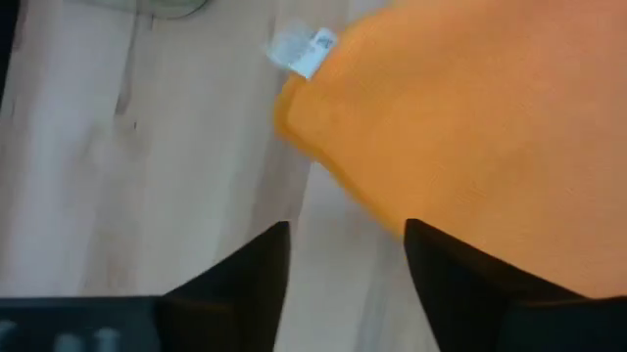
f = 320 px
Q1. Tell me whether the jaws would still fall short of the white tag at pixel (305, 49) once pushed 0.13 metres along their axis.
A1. nope

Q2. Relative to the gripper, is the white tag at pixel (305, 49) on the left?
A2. yep

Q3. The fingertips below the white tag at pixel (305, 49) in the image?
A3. yep

